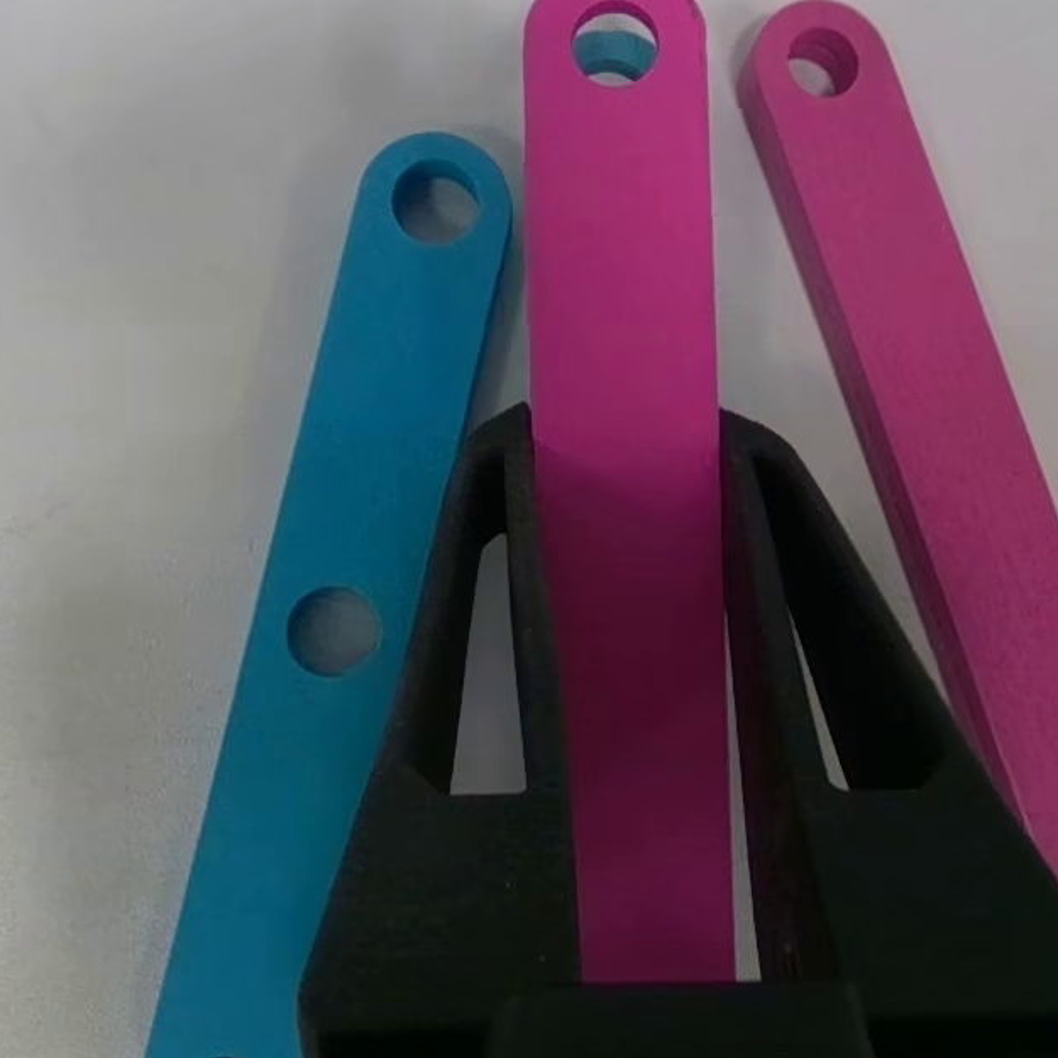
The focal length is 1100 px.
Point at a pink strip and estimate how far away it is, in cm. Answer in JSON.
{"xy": [1028, 676], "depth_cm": 13.1}
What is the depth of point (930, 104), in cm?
14.7
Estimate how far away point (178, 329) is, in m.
0.131
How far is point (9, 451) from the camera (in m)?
0.126
